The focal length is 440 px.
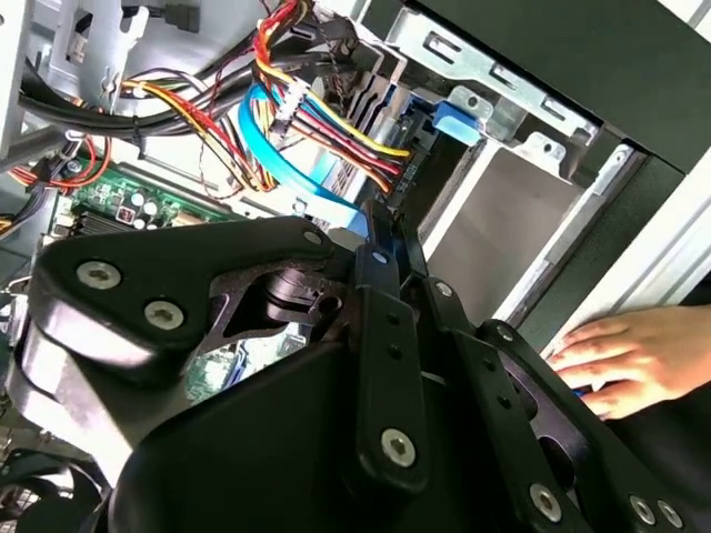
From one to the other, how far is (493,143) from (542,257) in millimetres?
50

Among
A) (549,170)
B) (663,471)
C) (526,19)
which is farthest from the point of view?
(663,471)

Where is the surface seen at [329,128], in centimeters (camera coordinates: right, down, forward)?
(-0.9, -4.8, 15.5)

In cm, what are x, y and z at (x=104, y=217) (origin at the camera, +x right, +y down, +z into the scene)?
(-17.1, -3.3, 30.0)

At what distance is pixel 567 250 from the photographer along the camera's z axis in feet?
0.573

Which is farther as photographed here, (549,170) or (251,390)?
(549,170)

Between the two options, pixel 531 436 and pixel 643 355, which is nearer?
pixel 531 436

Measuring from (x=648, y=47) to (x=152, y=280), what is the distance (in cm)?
16.1

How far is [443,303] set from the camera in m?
0.121

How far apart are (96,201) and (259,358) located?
171 mm

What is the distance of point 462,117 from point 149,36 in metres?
0.216

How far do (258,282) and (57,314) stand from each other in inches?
1.85

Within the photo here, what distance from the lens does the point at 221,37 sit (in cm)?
27.3

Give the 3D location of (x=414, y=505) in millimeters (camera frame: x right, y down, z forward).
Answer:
(9, 36, 66)

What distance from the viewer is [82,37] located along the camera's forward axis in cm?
21.6

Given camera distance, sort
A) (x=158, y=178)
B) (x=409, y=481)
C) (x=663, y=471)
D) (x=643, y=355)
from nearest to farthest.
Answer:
(x=409, y=481) < (x=158, y=178) < (x=643, y=355) < (x=663, y=471)

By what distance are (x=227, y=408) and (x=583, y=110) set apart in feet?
0.494

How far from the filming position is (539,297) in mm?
179

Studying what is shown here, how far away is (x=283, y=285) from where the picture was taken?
108 millimetres

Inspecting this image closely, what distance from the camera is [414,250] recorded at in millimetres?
141

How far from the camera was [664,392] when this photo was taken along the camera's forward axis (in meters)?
0.381

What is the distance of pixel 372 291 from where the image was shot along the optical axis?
99 mm

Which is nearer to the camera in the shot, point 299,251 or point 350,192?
point 299,251
